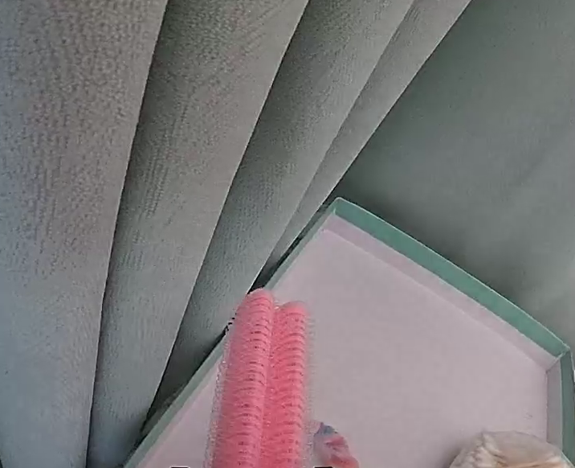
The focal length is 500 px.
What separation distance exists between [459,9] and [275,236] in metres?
0.148

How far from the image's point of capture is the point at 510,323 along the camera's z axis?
0.370 meters

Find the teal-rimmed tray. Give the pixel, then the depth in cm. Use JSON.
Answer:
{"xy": [410, 350], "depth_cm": 32.2}

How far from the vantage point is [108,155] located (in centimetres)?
9.8

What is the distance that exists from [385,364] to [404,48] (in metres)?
0.190

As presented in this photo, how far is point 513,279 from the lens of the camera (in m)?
0.381

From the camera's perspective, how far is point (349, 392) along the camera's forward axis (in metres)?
0.274

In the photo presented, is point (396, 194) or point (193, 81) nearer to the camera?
point (193, 81)

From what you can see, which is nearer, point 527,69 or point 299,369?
point 299,369

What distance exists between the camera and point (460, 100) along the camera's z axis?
331mm

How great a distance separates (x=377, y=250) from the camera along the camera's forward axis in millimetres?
388

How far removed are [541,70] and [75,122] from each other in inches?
12.33

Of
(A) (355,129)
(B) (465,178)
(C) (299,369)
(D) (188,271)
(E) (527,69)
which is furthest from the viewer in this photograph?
(B) (465,178)

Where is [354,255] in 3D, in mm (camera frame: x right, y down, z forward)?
(52, 16, 383)

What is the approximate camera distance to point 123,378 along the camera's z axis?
0.171 metres

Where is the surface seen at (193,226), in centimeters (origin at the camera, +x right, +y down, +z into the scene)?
(-2.7, -0.3, 14.5)

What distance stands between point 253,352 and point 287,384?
0.013 meters

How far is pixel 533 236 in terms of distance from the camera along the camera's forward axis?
0.358m

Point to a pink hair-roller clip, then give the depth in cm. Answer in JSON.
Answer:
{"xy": [260, 399], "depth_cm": 12.4}
